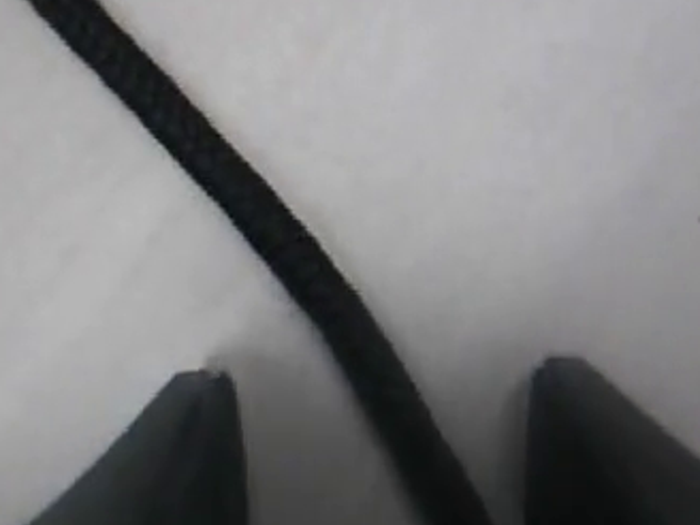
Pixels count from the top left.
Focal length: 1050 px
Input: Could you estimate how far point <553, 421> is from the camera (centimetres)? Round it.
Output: 10 centimeters
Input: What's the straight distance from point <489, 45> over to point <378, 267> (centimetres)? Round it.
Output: 3 centimeters
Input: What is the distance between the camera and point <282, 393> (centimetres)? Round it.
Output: 12 centimeters
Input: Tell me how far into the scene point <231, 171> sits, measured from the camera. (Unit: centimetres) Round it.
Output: 12 centimeters
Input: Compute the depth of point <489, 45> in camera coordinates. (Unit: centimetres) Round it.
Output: 12 centimeters
